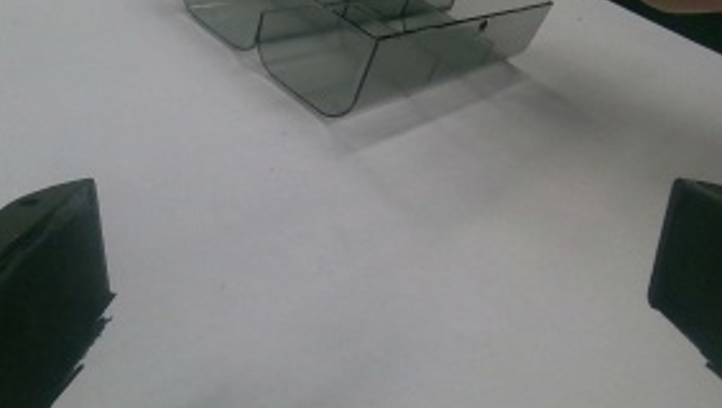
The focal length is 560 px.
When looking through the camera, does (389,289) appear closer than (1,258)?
No

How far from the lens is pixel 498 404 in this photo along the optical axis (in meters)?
0.16

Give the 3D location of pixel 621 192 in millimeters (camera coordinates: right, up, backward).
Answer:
(130, 6, -288)

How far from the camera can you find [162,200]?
0.585 feet

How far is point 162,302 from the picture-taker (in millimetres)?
149

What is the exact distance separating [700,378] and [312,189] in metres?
0.15

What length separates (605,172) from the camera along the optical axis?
0.985 feet

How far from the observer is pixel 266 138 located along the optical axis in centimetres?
22.4

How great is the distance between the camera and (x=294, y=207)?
19.7 centimetres

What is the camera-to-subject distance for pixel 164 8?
0.28m

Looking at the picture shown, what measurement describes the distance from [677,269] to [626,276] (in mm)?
156

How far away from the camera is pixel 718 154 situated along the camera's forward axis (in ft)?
1.22

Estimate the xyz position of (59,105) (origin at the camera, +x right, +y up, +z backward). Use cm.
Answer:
(-11.2, 3.7, -19.7)

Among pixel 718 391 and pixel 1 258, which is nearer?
pixel 1 258

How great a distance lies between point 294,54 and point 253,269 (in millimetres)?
112

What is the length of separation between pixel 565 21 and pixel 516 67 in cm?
16.5

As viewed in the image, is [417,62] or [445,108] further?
[445,108]
